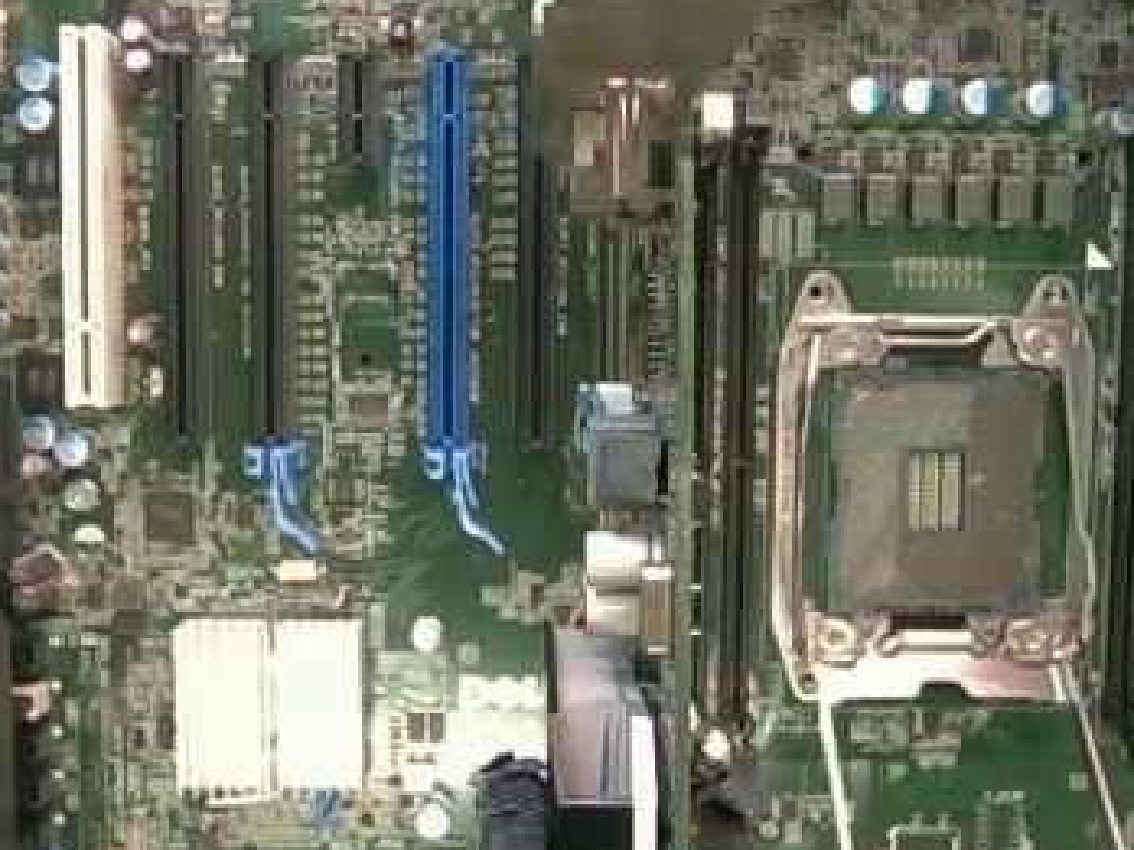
Please tell me the depth of the CPU socket located at (936, 483) as seen from the camera.
12.0 inches

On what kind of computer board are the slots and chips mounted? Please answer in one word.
Motherboard

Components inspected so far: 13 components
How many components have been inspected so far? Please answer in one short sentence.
So far, 13 components have been inspected.

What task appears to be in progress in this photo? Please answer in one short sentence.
Computer hardware appears to be undergoing assembly, disassembly or inspection.

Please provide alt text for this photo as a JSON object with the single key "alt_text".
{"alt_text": "Close-up view of a green circuit board with black, white and blue expansion slots on the left and a metal-framed square socket on the right."}

